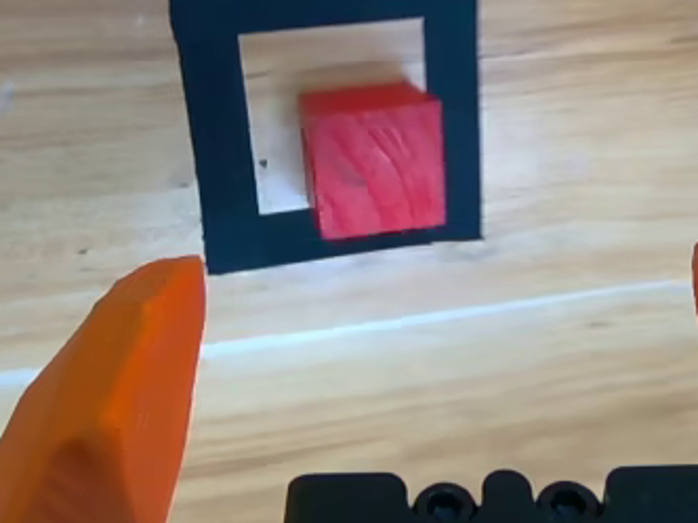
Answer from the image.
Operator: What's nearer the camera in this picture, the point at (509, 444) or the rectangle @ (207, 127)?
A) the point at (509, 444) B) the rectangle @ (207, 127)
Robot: B)
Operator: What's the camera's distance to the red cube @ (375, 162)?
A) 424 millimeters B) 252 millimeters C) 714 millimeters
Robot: B)
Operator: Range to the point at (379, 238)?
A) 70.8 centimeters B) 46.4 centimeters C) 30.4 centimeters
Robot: C)
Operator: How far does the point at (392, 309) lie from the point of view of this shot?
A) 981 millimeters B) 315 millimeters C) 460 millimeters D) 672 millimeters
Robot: B)
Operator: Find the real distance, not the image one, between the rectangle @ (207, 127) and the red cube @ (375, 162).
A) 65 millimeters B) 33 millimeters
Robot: A)
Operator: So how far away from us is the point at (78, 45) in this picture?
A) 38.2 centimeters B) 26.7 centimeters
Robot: B)
